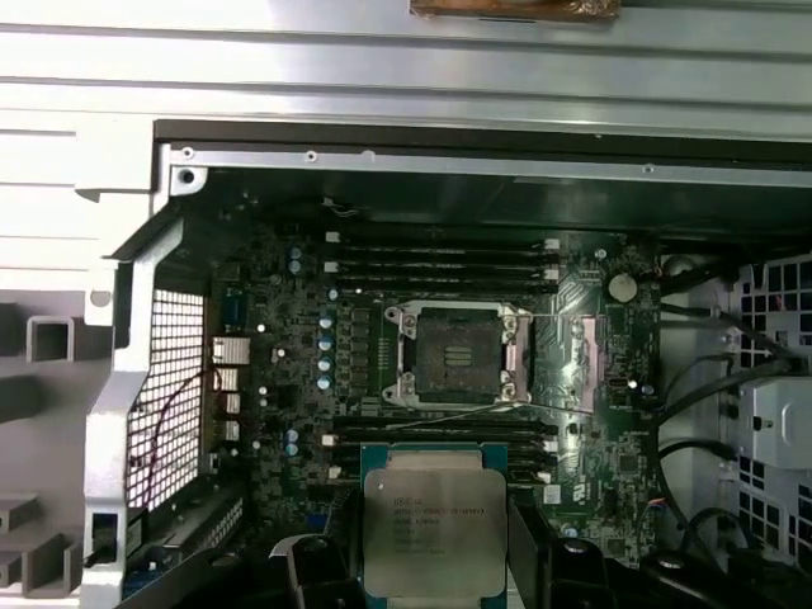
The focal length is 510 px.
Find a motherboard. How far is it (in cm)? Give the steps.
Position in the image: (393, 333)
Edge pixels: (219, 377), (656, 400)
Size in the image = √((656 − 219)² + (400 − 377)²) = 438 px
Actual size ≈ 29.8 cm
Depth = focal length × actual size ÷ size in the image = 510 × 29.8 ÷ 438 = 34.7 cm
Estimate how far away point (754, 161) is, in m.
0.204
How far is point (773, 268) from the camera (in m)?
0.332
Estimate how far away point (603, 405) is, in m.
0.352
